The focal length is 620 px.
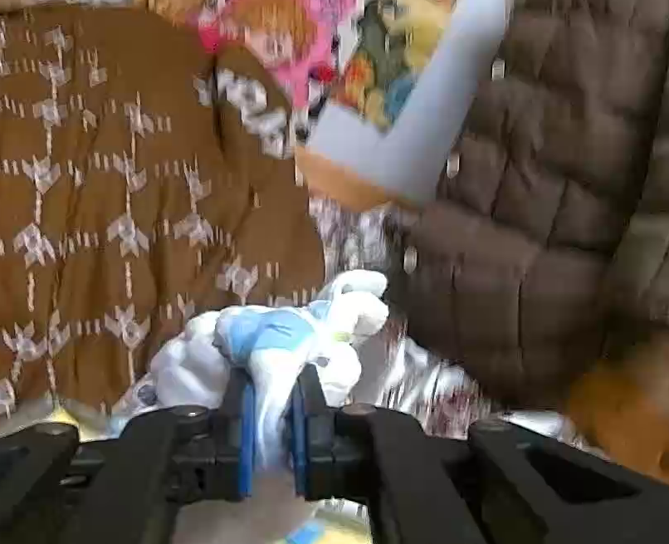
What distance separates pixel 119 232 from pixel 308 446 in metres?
0.402

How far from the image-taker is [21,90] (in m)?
0.505

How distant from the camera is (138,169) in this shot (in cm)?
50.8

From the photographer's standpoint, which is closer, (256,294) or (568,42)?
(256,294)

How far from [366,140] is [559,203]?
0.435m

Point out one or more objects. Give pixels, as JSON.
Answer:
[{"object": "plush toy", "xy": [271, 337]}]

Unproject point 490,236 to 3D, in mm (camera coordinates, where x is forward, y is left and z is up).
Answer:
(719, -186, 42)

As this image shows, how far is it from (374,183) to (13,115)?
66.3 cm

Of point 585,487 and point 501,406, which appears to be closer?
point 585,487

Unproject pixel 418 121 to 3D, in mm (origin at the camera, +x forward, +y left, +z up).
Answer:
(1023, -145, 254)

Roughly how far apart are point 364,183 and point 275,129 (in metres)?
0.436

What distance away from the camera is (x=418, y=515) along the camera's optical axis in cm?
6.9

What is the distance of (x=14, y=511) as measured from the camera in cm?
6.2

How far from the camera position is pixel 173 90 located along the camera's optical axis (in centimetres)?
60.4

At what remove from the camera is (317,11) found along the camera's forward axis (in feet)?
3.189

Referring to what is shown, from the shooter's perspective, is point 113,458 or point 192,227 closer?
point 113,458

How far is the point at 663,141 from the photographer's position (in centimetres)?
58.2

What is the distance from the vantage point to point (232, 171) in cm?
56.7
